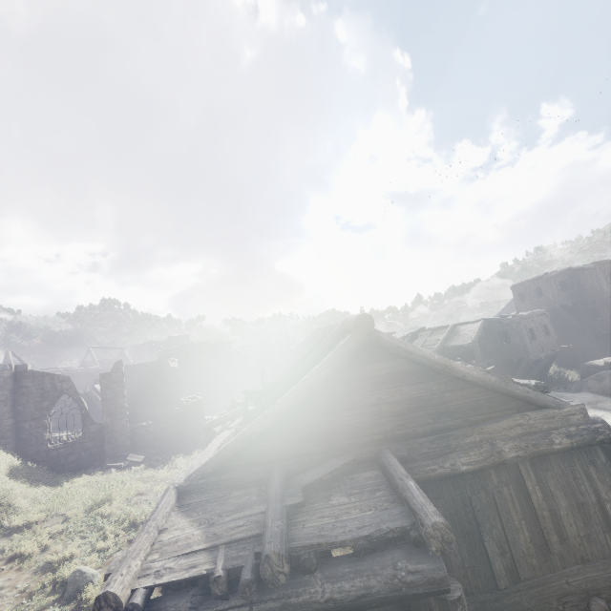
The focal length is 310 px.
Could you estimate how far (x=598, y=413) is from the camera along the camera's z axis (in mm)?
14281

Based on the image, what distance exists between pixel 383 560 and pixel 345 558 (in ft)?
1.75

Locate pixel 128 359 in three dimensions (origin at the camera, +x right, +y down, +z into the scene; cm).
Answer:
(-2853, 869, 4922)

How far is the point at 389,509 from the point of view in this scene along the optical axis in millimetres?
4855

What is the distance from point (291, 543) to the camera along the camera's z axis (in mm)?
4410

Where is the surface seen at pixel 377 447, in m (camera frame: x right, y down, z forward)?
(1.54, 3.02, 6.51)

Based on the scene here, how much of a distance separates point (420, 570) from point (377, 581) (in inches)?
23.6

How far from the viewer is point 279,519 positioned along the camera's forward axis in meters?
4.79

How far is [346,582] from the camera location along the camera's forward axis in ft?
13.4

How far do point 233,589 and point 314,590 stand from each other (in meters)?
1.13

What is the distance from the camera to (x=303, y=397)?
255 inches

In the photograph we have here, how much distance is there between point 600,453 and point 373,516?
5.50 metres

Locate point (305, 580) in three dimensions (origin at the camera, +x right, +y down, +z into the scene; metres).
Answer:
(0.01, 3.72, 4.12)

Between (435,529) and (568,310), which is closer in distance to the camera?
(435,529)

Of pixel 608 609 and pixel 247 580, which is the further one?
pixel 608 609

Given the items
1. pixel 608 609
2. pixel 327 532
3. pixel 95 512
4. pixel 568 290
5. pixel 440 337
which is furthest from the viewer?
pixel 568 290

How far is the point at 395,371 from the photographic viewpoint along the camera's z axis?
670 centimetres

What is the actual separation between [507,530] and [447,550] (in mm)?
3094

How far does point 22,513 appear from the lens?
1217 cm

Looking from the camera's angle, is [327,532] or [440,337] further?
[440,337]

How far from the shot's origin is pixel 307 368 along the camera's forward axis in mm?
11141

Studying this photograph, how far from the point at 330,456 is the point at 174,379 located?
25193 millimetres

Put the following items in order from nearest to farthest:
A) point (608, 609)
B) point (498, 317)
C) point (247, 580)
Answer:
point (247, 580) → point (608, 609) → point (498, 317)
